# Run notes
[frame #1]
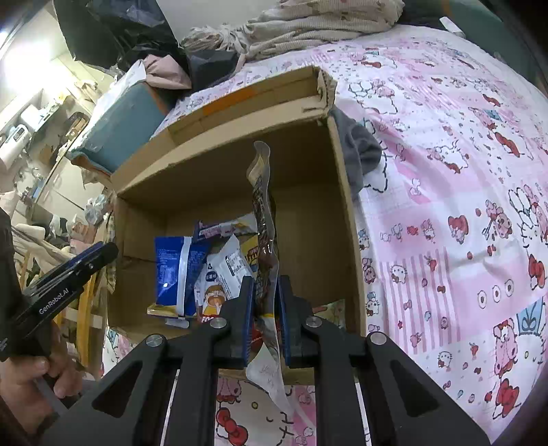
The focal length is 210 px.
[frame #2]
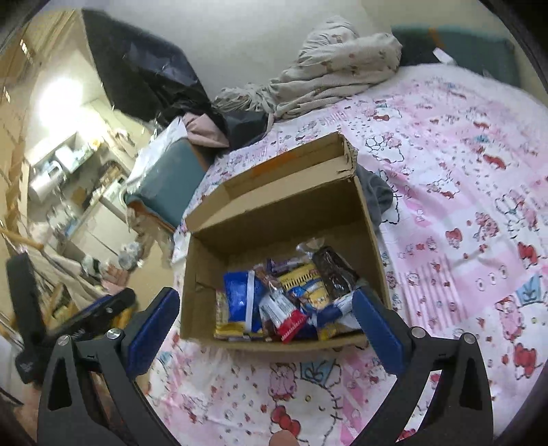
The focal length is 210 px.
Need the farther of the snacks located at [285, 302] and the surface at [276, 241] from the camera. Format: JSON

{"result": "surface at [276, 241]"}

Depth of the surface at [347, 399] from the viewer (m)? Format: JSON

{"result_m": 0.181}

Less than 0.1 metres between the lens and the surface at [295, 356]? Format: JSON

{"result": false}

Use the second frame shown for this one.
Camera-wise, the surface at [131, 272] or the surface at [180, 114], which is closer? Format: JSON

{"result": "surface at [180, 114]"}

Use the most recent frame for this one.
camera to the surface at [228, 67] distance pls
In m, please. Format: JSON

{"result_m": 1.256}

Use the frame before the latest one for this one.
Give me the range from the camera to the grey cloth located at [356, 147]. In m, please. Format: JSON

{"result_m": 0.226}

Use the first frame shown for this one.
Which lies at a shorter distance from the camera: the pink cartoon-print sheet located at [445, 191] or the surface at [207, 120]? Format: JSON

{"result": "pink cartoon-print sheet located at [445, 191]"}

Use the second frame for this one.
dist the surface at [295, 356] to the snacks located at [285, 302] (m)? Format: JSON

{"result_m": 0.086}

